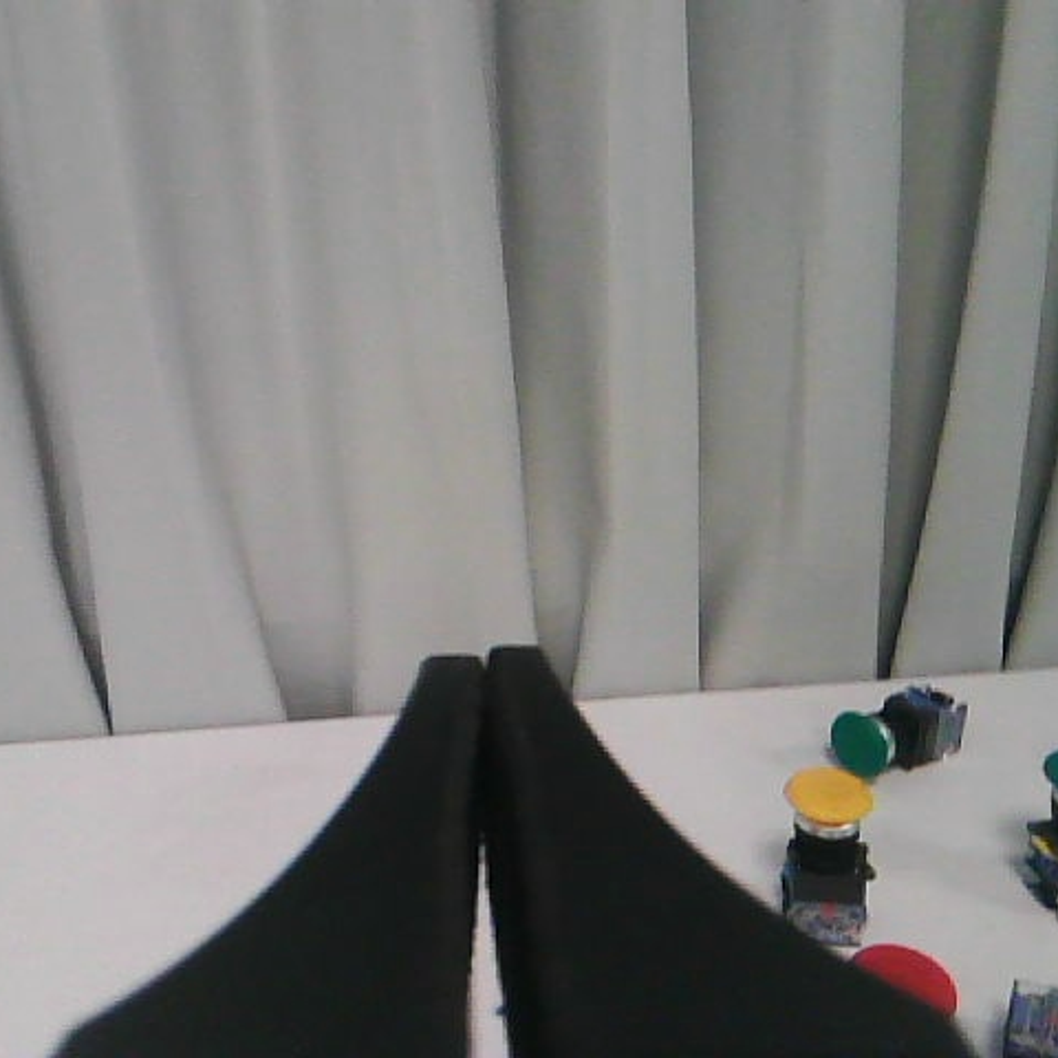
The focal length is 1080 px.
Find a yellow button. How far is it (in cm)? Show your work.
Position in the image: (827, 794)
Opposite edges: (787, 796), (871, 796)
Size in pixels = 871 - 787 = 84 px
Actual size ≈ 3.7 cm
Depth = focal length * actual size / size in pixels = 1080 * 3.7 / 84 = 47.6 cm
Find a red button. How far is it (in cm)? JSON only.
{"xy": [907, 959], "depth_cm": 40.5}
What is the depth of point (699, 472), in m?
0.65
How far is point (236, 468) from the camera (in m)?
0.64
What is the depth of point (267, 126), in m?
0.56
